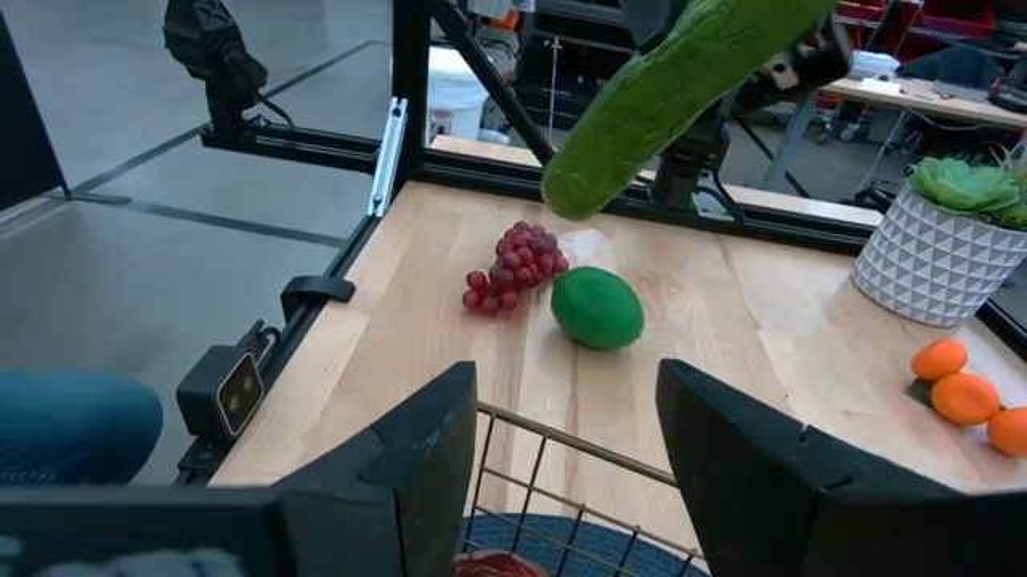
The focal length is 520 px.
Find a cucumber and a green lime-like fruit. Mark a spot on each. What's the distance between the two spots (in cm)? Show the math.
Cucumber: pixel (729, 32), depth: about 16.5 cm
Green lime-like fruit: pixel (597, 306), depth: about 43.9 cm
Gap across the image: about 9.6 cm
Depth gap = 43.9 - 16.5 = 27.4 cm
Straight-line distance = sqrt(gap across the image^2 + depth gap^2) = sqrt(9.6^2 + 27.4^2) = 29.0 cm
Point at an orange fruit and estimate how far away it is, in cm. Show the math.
Location: (965, 395)
Opposite edges: (965, 374), (965, 425)
Apparent span = 425 - 374 = 51 px
Actual span: about 4.4 cm
Depth = focal length * actual span / apparent span = 520 * 4.4 / 51 = 44.9 cm
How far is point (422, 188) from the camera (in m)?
0.687
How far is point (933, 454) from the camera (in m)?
0.424
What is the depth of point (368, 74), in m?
3.748
